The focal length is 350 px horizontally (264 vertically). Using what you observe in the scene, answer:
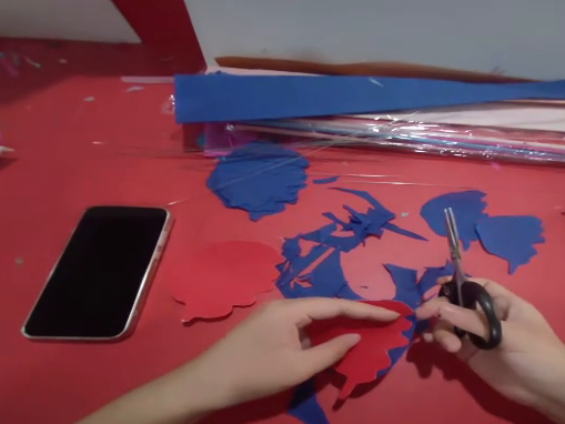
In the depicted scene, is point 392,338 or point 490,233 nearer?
point 392,338

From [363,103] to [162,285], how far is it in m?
0.301

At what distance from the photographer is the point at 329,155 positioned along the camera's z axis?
0.383 m

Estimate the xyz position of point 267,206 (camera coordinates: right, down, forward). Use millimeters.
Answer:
(-11, -5, 352)

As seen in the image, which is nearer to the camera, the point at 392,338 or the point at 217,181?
the point at 392,338

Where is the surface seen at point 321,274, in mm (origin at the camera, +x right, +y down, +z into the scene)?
(33, 70, 293)

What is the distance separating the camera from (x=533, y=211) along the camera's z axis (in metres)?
0.305

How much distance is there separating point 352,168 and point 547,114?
0.755ft

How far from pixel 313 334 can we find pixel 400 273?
0.109 meters

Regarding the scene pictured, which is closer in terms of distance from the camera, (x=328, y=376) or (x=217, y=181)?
(x=328, y=376)

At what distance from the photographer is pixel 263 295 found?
28.5 centimetres

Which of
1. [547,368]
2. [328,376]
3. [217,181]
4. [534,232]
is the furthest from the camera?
[217,181]

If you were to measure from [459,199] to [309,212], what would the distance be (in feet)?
0.481

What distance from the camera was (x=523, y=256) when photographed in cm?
27.3

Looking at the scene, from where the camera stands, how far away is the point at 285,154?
1.278 feet

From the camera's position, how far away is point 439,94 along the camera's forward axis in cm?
39.1

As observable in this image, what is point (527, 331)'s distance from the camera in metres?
0.160

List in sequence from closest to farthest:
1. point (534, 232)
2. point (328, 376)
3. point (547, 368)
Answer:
point (547, 368), point (328, 376), point (534, 232)

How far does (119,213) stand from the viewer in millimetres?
361

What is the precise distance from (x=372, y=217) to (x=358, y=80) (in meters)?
0.211

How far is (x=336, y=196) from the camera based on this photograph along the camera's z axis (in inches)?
13.89

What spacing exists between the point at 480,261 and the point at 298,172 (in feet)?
0.704

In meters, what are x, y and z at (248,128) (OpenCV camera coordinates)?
(-0.029, -0.111, 0.413)
